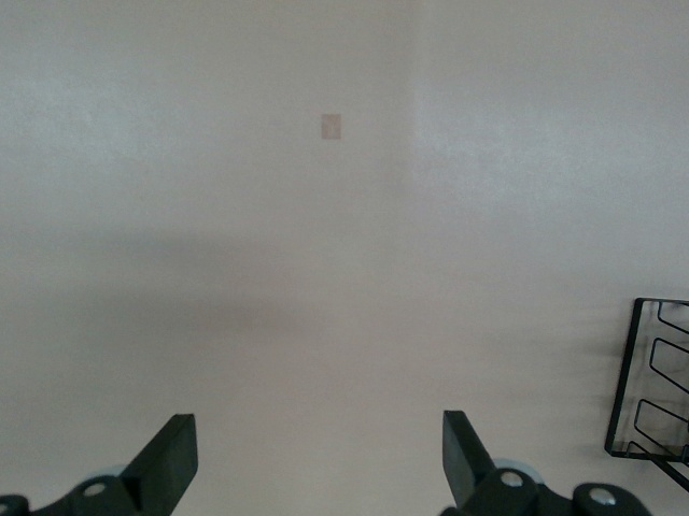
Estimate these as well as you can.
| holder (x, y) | column 630, row 376 |
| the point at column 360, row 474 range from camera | 58.7 cm |
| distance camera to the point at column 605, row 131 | 51.0 cm |
